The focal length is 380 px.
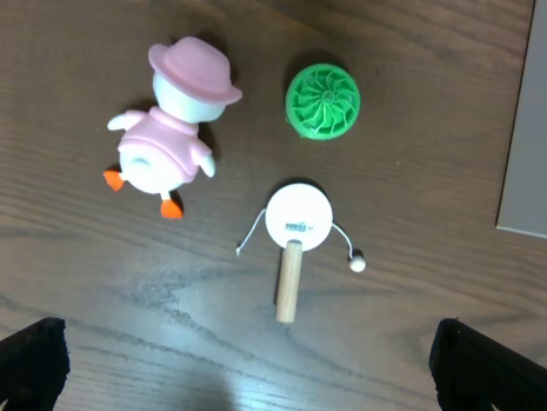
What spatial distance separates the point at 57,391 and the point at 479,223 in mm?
310

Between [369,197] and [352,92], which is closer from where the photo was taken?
[352,92]

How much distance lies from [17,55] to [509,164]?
383 mm

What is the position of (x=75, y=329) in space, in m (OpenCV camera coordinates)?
(-0.154, 0.096, 0.285)

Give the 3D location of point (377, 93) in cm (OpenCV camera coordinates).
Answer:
(7.8, -8.5, 29.6)

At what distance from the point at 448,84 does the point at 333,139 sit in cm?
9.8

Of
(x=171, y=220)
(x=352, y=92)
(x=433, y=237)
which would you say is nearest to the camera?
(x=352, y=92)

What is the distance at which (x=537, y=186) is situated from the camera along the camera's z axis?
31.2 cm

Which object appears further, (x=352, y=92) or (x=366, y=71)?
(x=366, y=71)

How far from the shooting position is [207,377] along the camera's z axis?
0.298m

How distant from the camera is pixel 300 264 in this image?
0.286m

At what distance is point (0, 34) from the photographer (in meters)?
0.264

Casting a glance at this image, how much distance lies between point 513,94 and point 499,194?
78 mm

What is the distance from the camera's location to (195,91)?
0.228m

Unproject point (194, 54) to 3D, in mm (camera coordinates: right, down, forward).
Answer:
(-49, -93, 232)

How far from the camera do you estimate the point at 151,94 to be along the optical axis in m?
0.278

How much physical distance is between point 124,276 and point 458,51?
307 millimetres

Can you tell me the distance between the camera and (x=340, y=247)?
11.86 inches

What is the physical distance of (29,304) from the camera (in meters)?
0.280

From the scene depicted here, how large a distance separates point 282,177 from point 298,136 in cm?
3.3

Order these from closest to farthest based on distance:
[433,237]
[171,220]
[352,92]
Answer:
1. [352,92]
2. [171,220]
3. [433,237]

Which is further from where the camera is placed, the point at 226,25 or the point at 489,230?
the point at 489,230

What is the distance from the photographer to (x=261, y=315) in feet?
0.980
